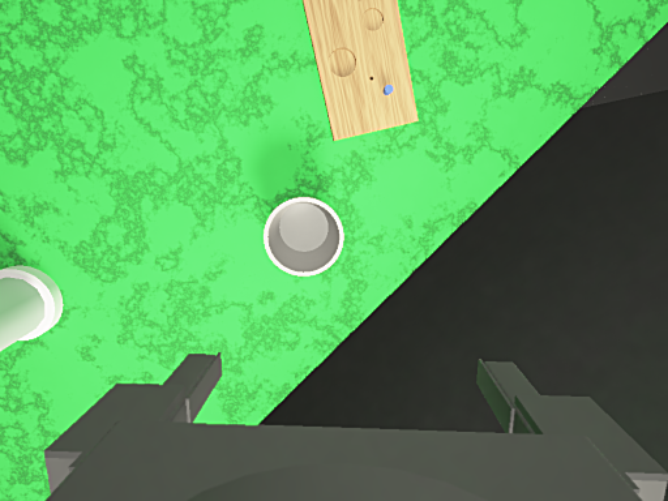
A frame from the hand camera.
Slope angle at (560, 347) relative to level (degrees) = 90
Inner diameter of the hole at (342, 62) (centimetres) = 3
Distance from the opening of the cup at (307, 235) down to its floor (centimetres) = 7
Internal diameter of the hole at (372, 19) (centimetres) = 2
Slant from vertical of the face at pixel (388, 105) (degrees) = 90
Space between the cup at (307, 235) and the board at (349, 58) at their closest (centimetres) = 7
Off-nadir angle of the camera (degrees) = 13
